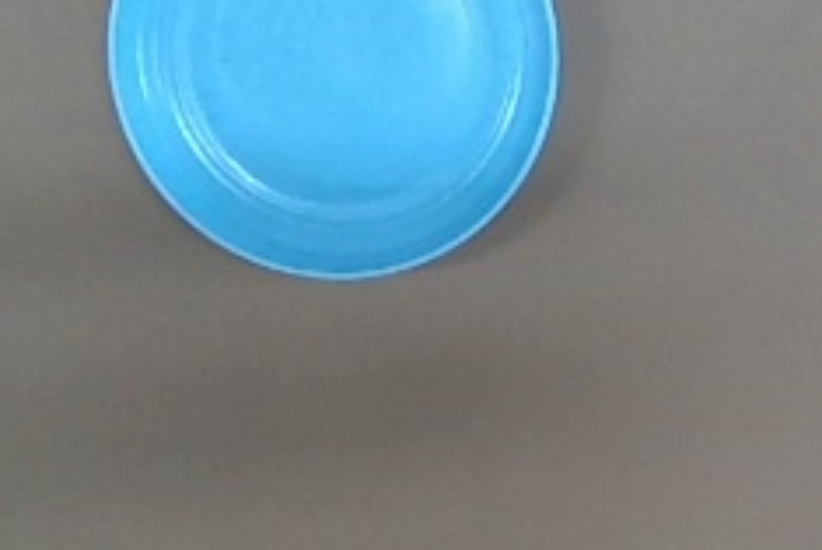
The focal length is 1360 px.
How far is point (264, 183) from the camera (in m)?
0.622
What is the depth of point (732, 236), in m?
0.627
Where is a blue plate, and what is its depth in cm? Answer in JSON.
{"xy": [330, 15], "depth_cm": 61.0}
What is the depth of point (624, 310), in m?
0.634
